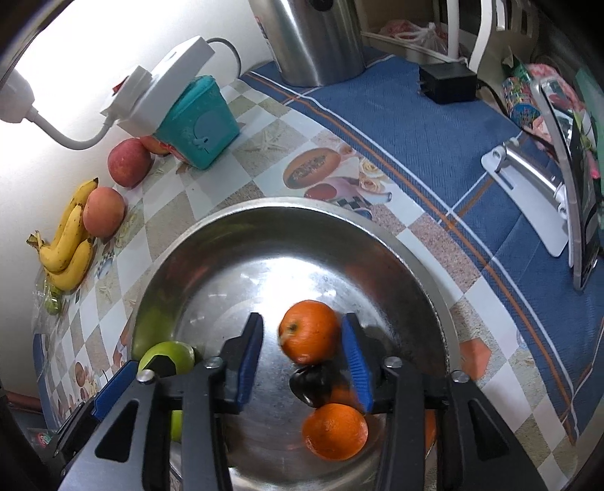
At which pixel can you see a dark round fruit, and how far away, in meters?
(311, 385), 0.114 meters

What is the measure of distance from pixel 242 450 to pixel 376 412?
0.439 ft

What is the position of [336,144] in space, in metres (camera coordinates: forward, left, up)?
(0.190, -0.032, 0.105)

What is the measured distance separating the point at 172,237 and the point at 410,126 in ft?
0.855

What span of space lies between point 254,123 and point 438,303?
26.1cm

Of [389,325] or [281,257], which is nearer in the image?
[389,325]

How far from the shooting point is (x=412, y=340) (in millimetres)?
117

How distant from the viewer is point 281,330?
118mm

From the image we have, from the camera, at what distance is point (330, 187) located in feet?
0.582

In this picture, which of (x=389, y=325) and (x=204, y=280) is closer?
(x=389, y=325)

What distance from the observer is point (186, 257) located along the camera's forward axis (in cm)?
16.6

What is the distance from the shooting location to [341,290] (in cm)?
14.9

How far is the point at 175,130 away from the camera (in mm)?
171

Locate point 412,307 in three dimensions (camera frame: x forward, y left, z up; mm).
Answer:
(115, -61, -26)

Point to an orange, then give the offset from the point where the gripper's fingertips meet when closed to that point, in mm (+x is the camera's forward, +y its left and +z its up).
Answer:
(309, 331), offset (-19, -3, 2)

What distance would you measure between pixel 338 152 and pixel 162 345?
8.57 inches

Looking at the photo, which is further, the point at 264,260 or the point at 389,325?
the point at 264,260

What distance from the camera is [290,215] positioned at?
0.481 ft

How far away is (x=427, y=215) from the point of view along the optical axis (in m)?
0.149
